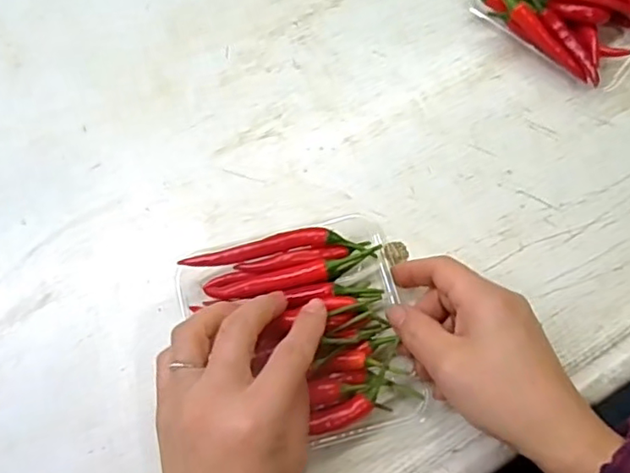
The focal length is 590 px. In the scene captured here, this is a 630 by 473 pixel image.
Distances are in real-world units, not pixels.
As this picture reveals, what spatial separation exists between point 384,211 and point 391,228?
12mm

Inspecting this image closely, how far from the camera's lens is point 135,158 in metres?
0.404

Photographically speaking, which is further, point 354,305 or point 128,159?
point 128,159

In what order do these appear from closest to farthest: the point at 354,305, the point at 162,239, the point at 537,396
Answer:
1. the point at 537,396
2. the point at 354,305
3. the point at 162,239

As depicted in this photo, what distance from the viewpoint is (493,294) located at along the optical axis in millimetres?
309

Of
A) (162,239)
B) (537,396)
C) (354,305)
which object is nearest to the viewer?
(537,396)

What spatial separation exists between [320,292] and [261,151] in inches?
4.54

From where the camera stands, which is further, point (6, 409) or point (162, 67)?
point (162, 67)

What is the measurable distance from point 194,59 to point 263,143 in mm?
85

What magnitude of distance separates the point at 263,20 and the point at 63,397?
29.4 centimetres

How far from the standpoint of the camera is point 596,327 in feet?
1.246

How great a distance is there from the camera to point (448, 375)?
300 mm

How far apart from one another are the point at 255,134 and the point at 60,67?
0.499ft

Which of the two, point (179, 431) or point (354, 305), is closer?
point (179, 431)

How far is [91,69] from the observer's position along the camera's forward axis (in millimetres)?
421

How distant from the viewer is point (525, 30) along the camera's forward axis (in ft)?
1.390

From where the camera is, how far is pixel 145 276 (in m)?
0.380

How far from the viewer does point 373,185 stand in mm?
403

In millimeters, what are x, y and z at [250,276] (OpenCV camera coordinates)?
(-39, 23, 357)

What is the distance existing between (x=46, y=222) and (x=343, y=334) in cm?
20.8

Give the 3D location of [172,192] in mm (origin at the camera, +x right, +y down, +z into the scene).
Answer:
(-97, -30, 399)

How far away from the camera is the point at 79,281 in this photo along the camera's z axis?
37.8cm

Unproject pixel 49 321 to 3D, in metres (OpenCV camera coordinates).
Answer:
(-0.166, 0.052, 0.370)
